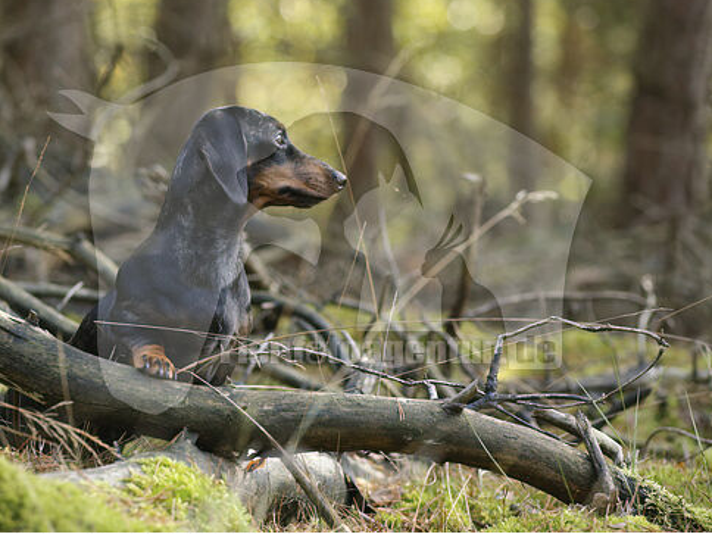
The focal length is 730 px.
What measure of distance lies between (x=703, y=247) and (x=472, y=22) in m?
14.6

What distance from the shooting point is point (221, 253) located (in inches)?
98.5

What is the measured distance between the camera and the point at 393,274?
3947 mm

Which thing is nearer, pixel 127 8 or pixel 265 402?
pixel 265 402

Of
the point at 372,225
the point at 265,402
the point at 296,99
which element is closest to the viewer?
the point at 265,402

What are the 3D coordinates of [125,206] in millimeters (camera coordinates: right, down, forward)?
(-2040, -535, 6383)

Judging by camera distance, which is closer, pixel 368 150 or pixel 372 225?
pixel 372 225

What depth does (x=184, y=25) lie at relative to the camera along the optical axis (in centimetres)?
853

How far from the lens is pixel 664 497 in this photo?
2578 mm

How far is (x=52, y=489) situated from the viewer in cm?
190

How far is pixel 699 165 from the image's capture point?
309 inches

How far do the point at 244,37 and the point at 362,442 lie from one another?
11.5m

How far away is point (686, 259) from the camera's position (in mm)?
6677

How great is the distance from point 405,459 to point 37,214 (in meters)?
3.46

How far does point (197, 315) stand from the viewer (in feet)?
8.02

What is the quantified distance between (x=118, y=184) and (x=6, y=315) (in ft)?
15.3

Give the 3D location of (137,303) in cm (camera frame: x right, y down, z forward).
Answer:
(-74, 12, 243)

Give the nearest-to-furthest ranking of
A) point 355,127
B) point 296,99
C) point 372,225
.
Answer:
point 372,225, point 296,99, point 355,127

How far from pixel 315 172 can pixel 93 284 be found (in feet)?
7.34

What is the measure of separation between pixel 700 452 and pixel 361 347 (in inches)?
63.8

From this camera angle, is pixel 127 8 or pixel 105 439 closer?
pixel 105 439

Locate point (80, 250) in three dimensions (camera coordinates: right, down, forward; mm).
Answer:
(-1496, -88, 3896)

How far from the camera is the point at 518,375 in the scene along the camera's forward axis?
4.42 metres
